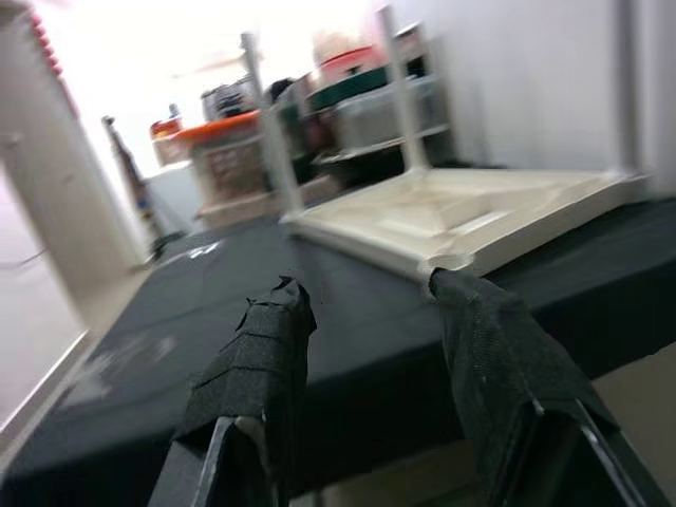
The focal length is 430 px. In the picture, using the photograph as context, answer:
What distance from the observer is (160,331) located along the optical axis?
0.59m

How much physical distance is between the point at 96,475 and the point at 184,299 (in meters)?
0.35

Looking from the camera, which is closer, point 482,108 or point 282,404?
point 282,404

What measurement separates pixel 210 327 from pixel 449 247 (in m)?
0.32

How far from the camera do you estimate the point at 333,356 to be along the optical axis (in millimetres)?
423

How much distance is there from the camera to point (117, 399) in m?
0.45

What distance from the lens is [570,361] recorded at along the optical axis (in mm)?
68

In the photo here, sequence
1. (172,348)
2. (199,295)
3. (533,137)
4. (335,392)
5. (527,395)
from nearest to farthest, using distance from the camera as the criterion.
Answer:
(527,395)
(335,392)
(172,348)
(199,295)
(533,137)

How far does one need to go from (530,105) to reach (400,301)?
0.57 metres

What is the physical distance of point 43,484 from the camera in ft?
1.20

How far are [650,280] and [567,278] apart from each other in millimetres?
76

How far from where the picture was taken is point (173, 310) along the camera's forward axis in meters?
0.66

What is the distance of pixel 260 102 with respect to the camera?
831mm

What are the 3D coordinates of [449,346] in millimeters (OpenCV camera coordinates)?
(24, 21, 95)

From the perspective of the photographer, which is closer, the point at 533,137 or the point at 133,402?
the point at 133,402

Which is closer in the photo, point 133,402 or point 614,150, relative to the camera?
point 133,402

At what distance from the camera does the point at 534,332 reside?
0.07 m

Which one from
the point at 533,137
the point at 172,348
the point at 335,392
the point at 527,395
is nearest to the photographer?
the point at 527,395

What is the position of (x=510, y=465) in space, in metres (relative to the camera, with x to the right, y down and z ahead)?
(0.026, 0.033, 0.066)

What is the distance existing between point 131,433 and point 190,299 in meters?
0.32

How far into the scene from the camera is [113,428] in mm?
403

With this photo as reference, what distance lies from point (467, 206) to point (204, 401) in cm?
68.6

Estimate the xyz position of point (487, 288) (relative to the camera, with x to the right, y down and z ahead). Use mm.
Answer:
(28, 7, 84)
